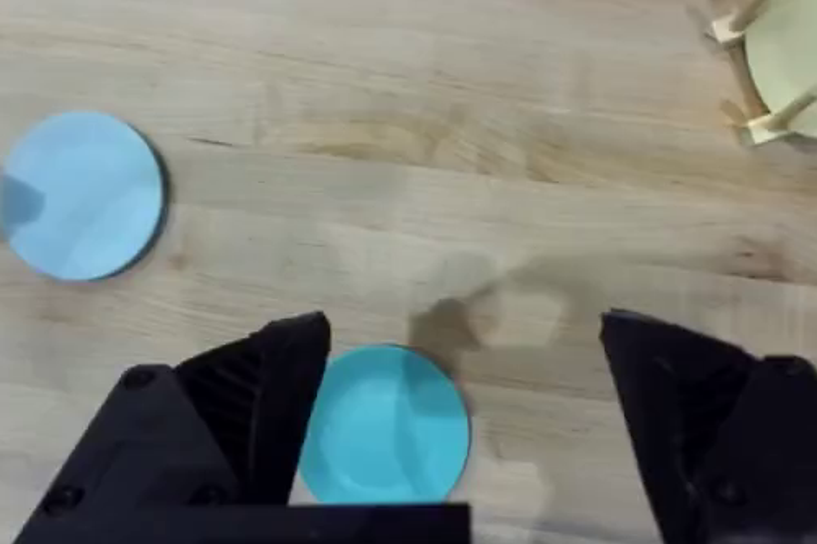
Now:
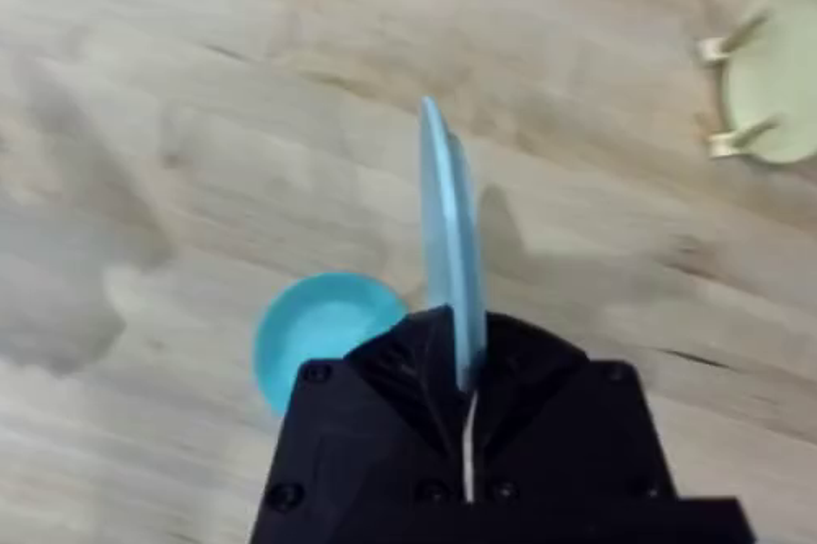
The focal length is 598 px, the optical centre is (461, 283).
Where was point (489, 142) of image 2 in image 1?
[500, 180]
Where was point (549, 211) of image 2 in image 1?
[580, 240]
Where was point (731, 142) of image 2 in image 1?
[770, 126]
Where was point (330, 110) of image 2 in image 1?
[327, 179]
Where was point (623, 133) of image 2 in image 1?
[645, 139]
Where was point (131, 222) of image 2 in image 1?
[145, 334]
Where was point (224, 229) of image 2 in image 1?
[239, 323]
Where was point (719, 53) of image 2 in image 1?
[734, 31]
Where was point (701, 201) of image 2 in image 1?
[750, 196]
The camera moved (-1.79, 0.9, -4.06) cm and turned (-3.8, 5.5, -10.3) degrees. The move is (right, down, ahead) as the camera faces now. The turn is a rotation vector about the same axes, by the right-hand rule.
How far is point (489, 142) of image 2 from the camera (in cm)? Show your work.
Same point in image 1: (500, 180)
Lens distortion: small
Without the rotation = (500, 180) rotated by (3.8, -5.5, 10.3) degrees = (465, 143)
Shift in x = 465 − 489 = -24 px
Pixels from centre = 465 − 461 = 4 px
Depth = (focal length × move right − pixels from centre × move ahead) / shift = (598 × (-1.79) − 4 × (-4.06)) / (-24) = (-1070.42 − (-16.24)) / (-24) = -1054.18 / (-24) = 43.9 cm
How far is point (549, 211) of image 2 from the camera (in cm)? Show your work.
Same point in image 1: (580, 240)
Lens distortion: small
Without the rotation = (580, 240) rotated by (3.8, -5.5, 10.3) degrees = (531, 218)
Shift in x = 531 − 549 = -18 px
Pixels from centre = 531 − 461 = 70 px
Depth = (focal length × move right − pixels from centre × move ahead) / shift = (598 × (-1.79) − 70 × (-4.06)) / (-18) = (-1070.42 − (-284.2)) / (-18) = -786.22 / (-18) = 43.7 cm
